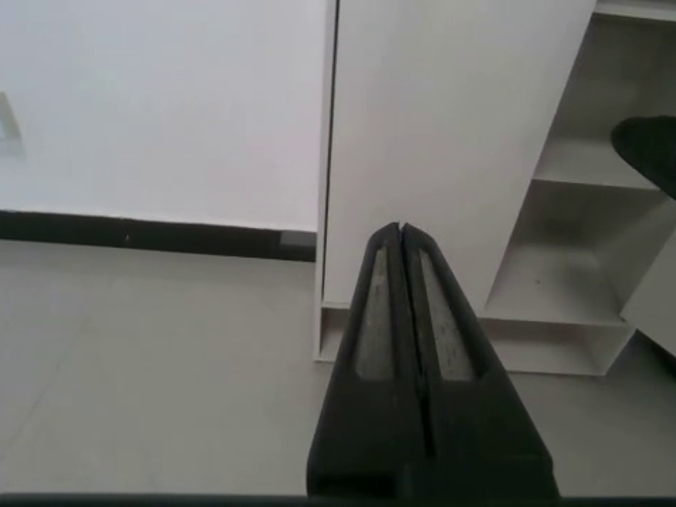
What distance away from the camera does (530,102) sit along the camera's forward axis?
1.722 feet

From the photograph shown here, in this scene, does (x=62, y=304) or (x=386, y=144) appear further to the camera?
(x=62, y=304)

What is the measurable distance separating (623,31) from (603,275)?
1.382 feet

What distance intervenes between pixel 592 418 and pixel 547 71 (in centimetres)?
62.4

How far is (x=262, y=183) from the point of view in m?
0.924

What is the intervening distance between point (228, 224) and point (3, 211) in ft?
1.484

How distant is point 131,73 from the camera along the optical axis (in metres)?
0.807

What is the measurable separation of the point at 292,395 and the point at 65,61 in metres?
0.687

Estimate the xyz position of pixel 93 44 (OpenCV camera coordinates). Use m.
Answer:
(-0.408, -0.350, 0.782)

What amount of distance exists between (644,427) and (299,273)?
2.351 ft

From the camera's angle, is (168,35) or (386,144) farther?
(168,35)

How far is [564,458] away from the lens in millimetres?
728

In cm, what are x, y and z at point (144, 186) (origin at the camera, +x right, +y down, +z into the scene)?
(-38.7, -13.4, 93.2)

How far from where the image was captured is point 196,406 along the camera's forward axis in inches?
29.46

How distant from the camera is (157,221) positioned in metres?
0.970

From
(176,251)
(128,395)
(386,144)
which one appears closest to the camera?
(386,144)

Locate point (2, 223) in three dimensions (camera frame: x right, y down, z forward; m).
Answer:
(-0.694, -0.062, 0.971)

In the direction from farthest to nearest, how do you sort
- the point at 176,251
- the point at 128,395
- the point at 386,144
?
the point at 176,251 > the point at 128,395 > the point at 386,144

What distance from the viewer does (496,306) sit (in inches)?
30.17

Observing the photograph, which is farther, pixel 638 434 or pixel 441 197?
pixel 638 434

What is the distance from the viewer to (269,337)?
857 millimetres

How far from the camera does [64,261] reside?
95.4 cm

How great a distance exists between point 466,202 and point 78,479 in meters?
0.672
